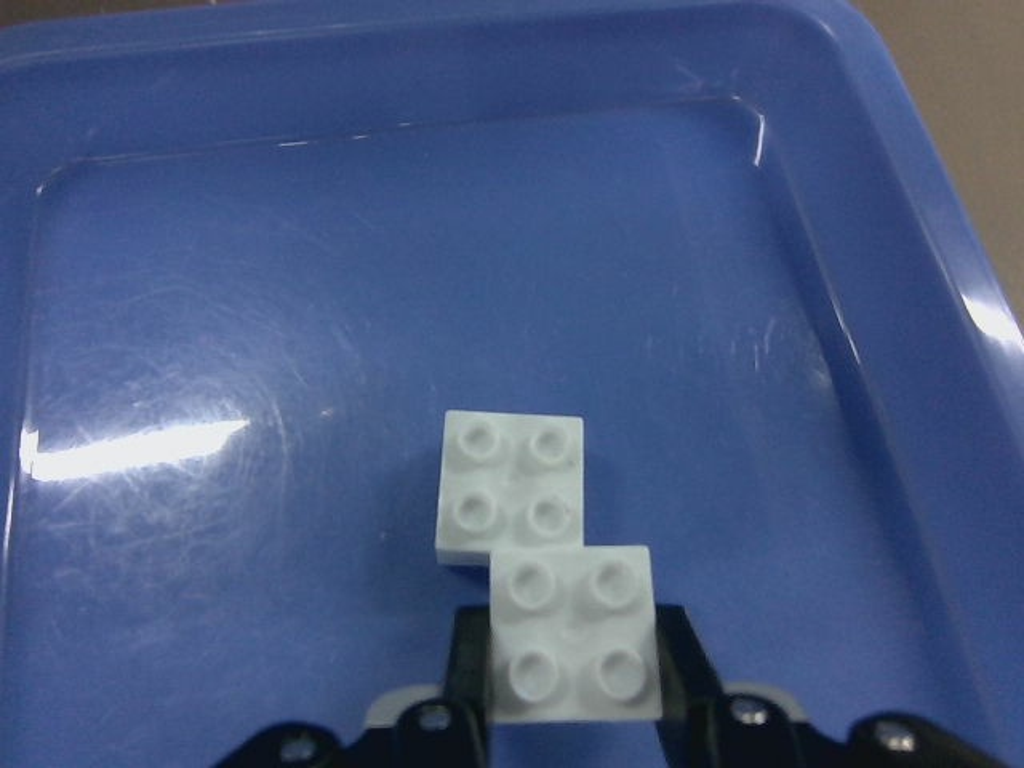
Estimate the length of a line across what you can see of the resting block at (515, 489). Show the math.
True size ≈ 3.2 cm
Opposite edges: (440, 486), (583, 493)
Size in pixels = √((583 - 440)² + (493 - 486)²) = 143 px
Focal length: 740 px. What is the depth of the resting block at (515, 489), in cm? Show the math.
Depth = focal length × true size / size in pixels = 740 × 3.2 / 143 = 16.6 cm
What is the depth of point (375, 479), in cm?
18.5
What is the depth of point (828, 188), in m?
0.21
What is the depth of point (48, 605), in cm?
17.0
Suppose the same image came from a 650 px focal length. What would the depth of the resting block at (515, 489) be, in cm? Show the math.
Depth = focal length × true size / size in pixels = 650 × 3.2 / 143 = 14.5 cm
